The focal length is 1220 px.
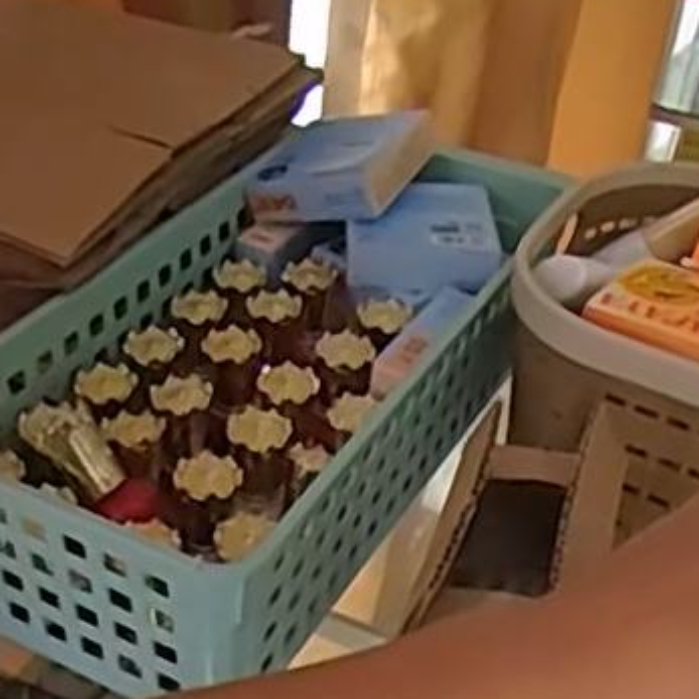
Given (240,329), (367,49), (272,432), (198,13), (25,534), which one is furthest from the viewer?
(367,49)

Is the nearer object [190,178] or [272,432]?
[272,432]

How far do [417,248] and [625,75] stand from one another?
1049 mm

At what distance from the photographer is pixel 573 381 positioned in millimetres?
438

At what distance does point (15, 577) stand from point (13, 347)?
0.083m

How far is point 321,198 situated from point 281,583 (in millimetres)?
196

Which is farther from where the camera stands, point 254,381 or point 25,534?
point 254,381

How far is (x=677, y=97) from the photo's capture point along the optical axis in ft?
6.815

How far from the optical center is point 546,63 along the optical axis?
1.238m

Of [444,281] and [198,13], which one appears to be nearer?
[444,281]

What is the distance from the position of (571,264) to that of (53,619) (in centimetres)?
22.4

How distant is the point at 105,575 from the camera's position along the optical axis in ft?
1.199

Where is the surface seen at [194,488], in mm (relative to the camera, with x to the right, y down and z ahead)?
(-51, 46, 400)

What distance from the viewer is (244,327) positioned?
48.0 centimetres

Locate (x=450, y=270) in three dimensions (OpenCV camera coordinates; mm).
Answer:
(41, -32, 504)

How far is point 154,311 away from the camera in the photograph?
19.29 inches

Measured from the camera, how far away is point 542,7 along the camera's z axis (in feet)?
3.919

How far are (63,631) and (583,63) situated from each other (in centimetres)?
117.2

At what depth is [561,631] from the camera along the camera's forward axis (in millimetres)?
237

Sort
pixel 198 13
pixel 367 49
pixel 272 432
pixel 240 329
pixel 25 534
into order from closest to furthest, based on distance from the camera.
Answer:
pixel 25 534, pixel 272 432, pixel 240 329, pixel 198 13, pixel 367 49

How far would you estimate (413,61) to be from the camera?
1.127m

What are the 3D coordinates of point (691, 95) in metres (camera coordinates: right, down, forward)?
(0.575, -0.425, 2.074)

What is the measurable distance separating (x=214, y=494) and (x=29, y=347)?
0.092 metres
